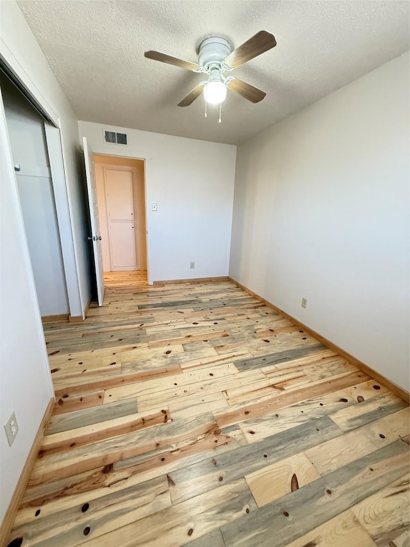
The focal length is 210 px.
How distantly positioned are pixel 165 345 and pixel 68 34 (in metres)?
2.57

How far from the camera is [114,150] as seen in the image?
316 cm

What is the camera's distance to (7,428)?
93 cm

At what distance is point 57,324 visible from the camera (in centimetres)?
243

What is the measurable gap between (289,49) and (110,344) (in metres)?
2.91

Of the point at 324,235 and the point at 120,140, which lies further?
the point at 120,140

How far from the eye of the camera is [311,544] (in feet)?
2.93

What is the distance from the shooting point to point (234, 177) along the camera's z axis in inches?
153

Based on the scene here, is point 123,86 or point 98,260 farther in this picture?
point 98,260

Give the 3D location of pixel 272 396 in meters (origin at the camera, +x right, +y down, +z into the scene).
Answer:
(0.51, 0.93, 1.61)

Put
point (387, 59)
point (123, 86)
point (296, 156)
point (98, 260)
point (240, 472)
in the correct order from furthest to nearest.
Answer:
point (98, 260) → point (296, 156) → point (123, 86) → point (387, 59) → point (240, 472)

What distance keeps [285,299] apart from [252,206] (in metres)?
1.57

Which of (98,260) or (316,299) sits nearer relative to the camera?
(316,299)

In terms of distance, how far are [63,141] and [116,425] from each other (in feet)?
8.49

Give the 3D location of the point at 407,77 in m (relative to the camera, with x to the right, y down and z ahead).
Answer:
(1.45, -1.40, 1.52)

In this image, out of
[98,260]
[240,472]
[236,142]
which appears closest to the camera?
[240,472]

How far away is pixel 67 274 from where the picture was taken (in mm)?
2387

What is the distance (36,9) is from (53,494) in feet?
8.89

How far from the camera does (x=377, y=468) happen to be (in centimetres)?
117

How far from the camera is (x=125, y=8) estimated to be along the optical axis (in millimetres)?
1283

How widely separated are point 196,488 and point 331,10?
9.02ft

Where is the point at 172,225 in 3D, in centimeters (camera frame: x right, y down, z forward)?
(-58, -85, 373)

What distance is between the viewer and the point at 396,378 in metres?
1.67
